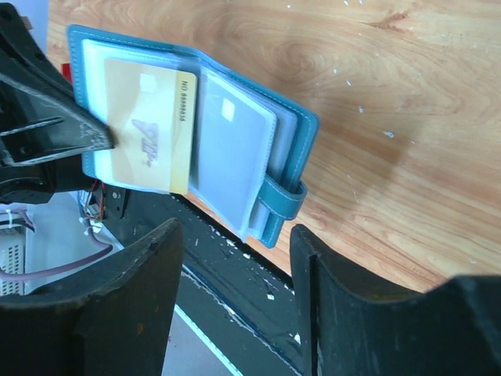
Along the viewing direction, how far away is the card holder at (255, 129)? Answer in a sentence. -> The card holder at (255, 129) sits 171 mm from the camera.
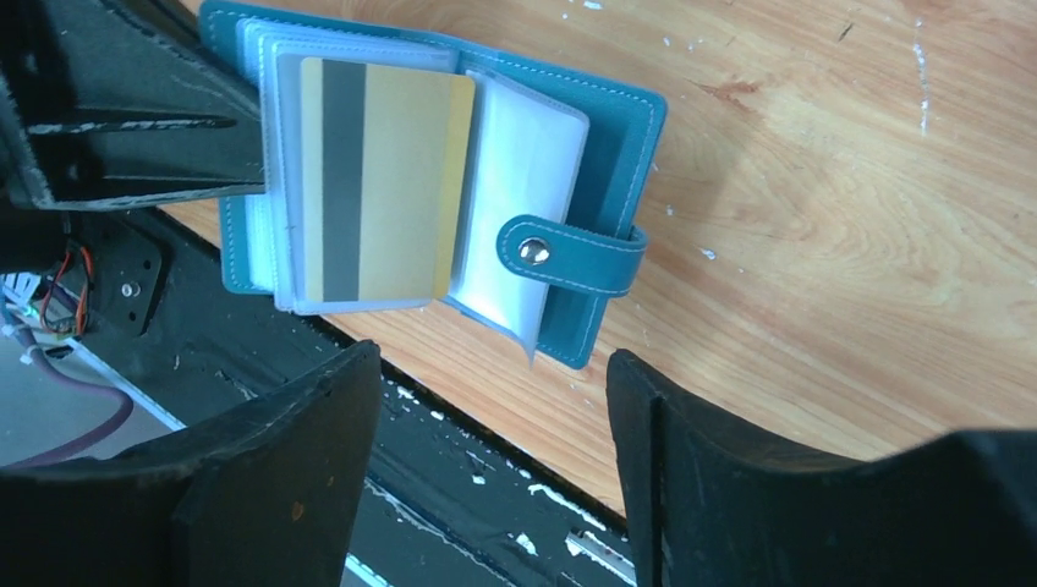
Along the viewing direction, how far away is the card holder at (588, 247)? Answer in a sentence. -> The card holder at (588, 247) sits 155 mm from the camera.
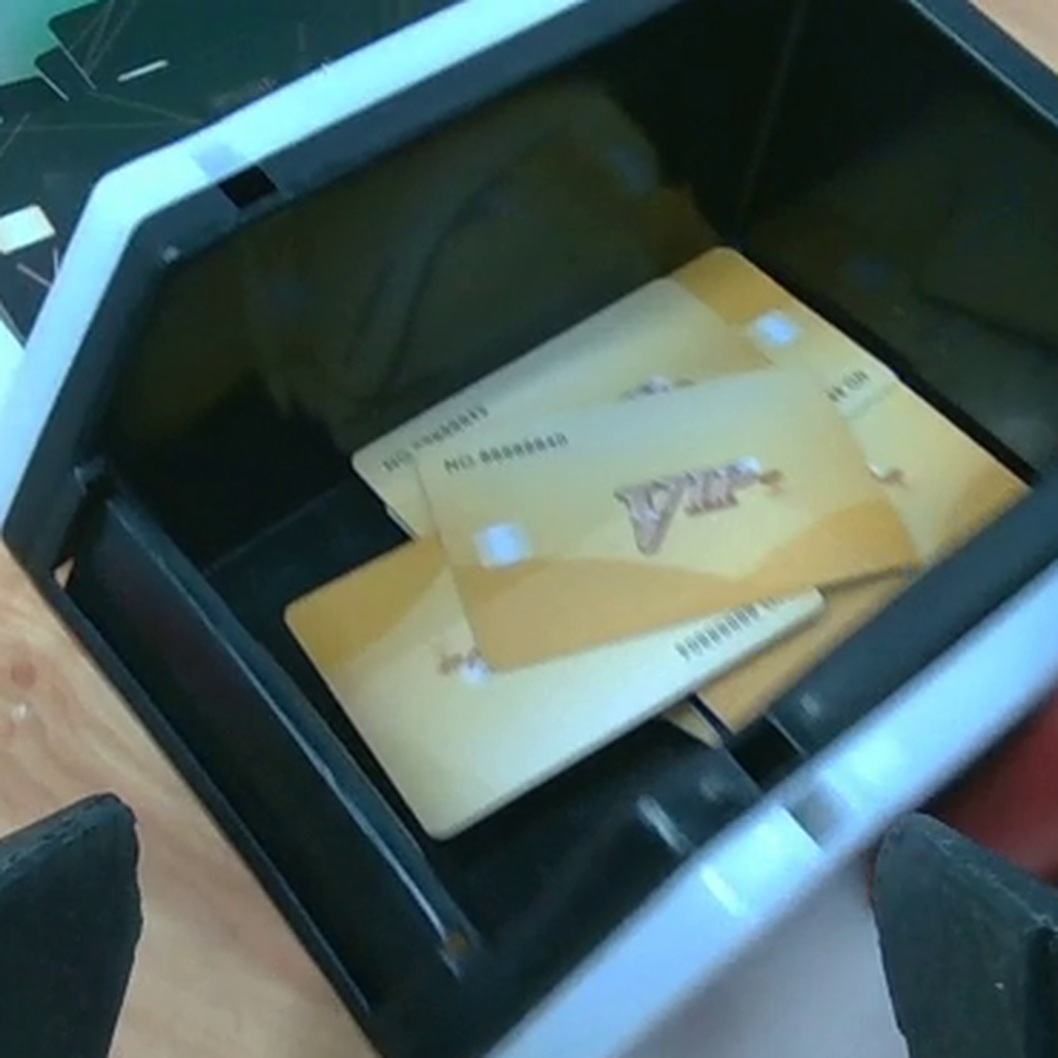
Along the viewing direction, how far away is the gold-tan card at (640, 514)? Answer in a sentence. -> The gold-tan card at (640, 514) sits 236 mm from the camera.
